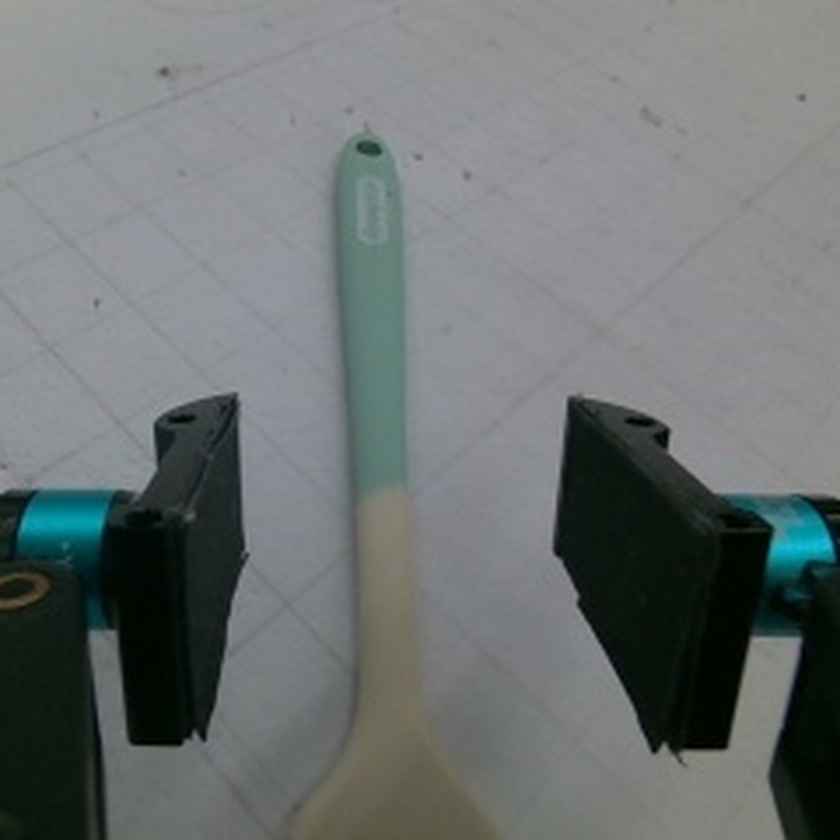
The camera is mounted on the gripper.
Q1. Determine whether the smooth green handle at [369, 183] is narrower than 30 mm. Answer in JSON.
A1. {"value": true}

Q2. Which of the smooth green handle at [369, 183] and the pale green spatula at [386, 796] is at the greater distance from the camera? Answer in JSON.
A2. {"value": "smooth green handle"}

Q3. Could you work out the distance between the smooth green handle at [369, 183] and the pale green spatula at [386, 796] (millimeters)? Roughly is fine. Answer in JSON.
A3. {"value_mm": 139}

